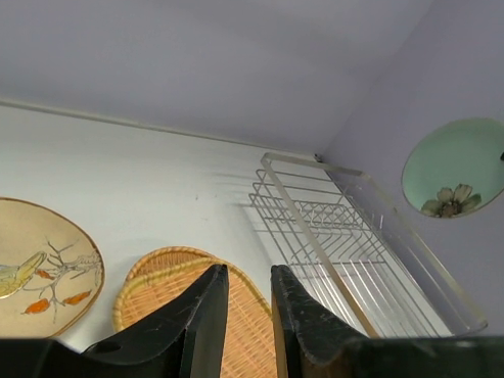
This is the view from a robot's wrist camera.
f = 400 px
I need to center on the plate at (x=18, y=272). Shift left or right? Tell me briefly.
Left for the plate at (x=18, y=272).

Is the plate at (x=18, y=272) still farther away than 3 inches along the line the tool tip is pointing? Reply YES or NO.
YES.

